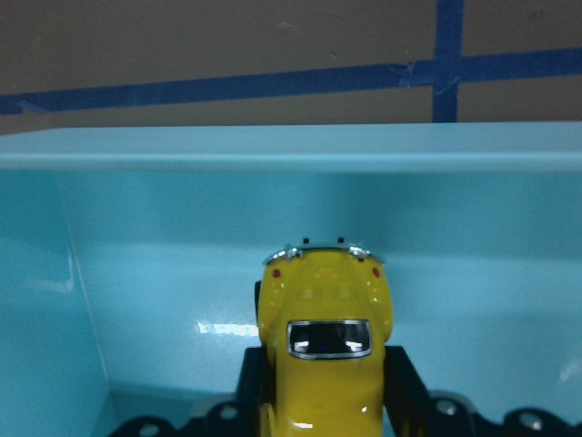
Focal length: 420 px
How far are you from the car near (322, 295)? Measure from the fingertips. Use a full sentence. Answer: Measured from the fingertips, the car near (322, 295) is 3.5 centimeters away.
